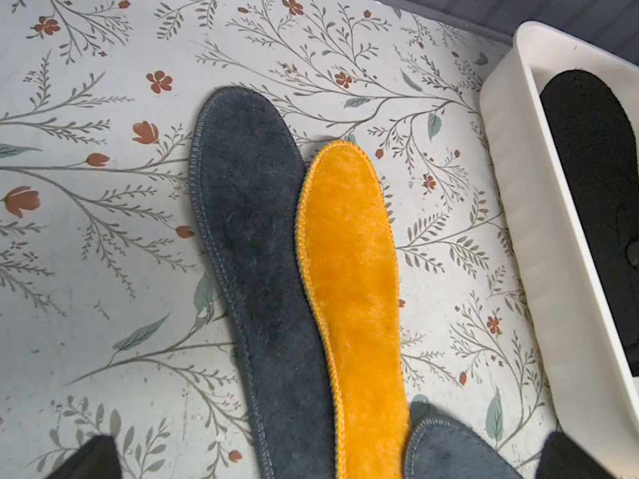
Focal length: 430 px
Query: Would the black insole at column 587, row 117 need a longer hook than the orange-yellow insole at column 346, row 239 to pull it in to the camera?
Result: yes
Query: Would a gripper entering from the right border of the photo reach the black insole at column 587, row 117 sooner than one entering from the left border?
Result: yes
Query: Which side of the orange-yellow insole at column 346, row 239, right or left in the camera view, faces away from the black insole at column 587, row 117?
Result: left
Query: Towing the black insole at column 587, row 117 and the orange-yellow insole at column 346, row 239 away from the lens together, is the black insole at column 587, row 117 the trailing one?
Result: no
